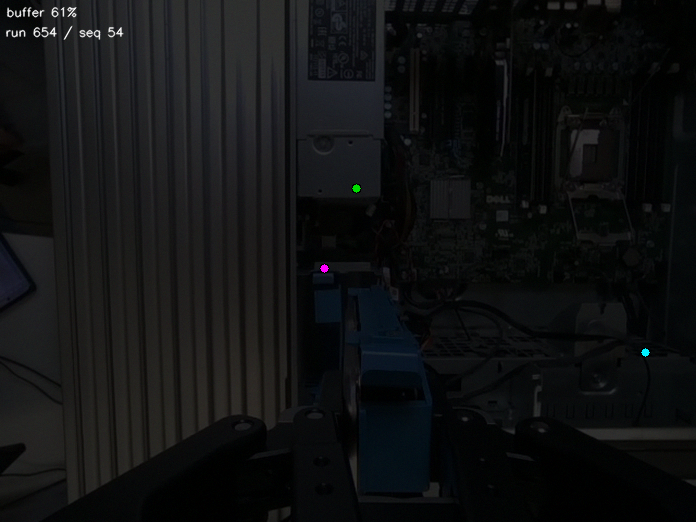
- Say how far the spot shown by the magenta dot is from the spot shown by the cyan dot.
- 342 millimeters
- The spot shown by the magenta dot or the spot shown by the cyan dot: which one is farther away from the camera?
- the spot shown by the cyan dot
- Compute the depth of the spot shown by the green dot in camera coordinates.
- 327 millimeters
